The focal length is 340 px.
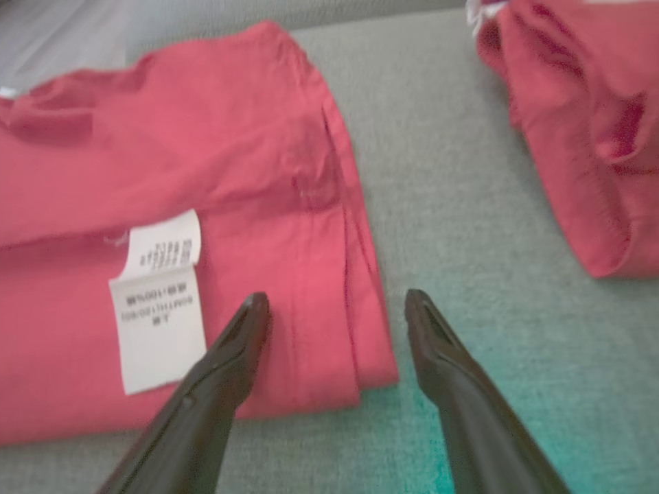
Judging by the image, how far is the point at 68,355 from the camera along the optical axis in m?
0.107

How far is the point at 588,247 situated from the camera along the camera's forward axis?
0.362 ft

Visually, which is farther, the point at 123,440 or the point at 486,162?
the point at 486,162

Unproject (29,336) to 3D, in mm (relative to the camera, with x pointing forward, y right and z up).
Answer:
(112, -104, -31)

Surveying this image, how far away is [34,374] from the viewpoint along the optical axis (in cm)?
10.4

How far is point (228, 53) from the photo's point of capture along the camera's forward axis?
0.645 ft

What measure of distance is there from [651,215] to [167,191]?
0.165 m

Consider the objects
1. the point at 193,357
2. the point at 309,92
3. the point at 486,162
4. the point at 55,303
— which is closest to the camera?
the point at 193,357

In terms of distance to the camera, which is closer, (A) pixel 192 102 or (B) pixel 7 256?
(B) pixel 7 256

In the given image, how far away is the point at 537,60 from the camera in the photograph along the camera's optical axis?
0.419ft

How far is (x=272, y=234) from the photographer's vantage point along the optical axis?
0.126 m

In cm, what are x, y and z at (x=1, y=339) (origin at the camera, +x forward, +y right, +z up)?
(11.3, -11.6, -3.2)

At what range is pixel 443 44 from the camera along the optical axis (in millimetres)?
210

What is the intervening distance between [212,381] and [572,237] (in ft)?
0.401

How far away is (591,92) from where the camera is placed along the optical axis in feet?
0.345

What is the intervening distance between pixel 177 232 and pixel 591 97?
0.144 meters

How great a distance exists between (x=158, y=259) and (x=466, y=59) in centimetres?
19.1

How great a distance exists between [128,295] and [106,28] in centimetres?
188.0

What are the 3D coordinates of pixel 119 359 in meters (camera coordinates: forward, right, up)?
(0.104, -0.067, -0.036)

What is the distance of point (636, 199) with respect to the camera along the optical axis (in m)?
0.101

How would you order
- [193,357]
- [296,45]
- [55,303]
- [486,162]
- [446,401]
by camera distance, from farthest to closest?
[296,45], [486,162], [55,303], [193,357], [446,401]

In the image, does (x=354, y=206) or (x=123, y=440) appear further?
(x=354, y=206)

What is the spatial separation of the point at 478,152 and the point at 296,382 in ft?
0.396
